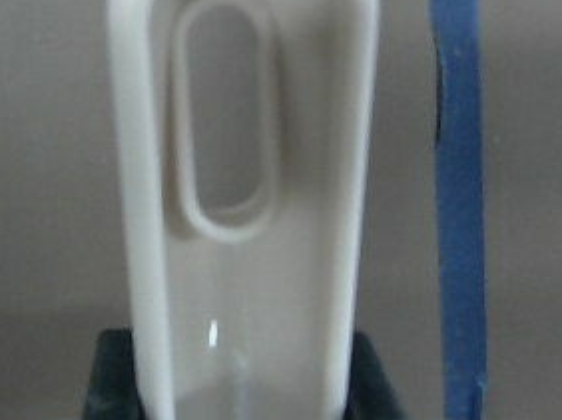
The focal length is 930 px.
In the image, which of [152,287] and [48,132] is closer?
[152,287]

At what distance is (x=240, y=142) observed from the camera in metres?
0.201

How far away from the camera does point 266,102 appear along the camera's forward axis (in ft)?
0.518

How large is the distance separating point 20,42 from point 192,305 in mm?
78

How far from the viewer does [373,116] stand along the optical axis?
201mm

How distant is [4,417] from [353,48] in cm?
12.8

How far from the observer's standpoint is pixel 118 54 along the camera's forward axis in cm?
12.1

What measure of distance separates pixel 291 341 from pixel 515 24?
88mm

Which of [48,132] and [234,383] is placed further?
[48,132]

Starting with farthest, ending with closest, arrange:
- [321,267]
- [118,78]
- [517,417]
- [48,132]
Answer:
[517,417] → [48,132] → [321,267] → [118,78]

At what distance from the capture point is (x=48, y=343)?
212mm

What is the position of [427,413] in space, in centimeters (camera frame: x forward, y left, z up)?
(22.1, -3.3, -4.6)

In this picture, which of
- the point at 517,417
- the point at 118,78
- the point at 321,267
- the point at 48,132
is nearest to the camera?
the point at 118,78

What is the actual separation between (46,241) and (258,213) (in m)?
0.073

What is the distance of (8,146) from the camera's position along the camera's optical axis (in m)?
0.198

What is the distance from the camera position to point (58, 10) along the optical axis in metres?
0.190

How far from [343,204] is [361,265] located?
0.064 metres

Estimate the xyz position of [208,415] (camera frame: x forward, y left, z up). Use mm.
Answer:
(157, 12, -34)

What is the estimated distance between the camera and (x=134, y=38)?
0.119 meters

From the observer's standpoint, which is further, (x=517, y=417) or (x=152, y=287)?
(x=517, y=417)

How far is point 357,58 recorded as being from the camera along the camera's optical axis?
14.6 cm

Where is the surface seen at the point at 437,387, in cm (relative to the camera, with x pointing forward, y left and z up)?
(21.9, -3.5, -4.0)
